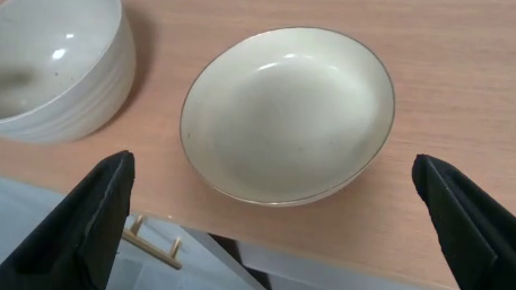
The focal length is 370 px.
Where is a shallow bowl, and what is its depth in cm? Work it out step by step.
Position in the image: (287, 114)
Endpoints: (216, 187), (360, 43)
Span in pixels = sqrt((360 - 216)**2 + (187 - 43)**2) = 204 px
Real span ~ 15.4 cm
Depth = focal length * real span / span in pixels = 370 * 15.4 / 204 = 27.9 cm
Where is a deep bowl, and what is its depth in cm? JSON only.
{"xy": [42, 62], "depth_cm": 34.4}
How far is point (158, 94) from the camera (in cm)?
34.2
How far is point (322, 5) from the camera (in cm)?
36.5
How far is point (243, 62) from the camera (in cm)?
31.3
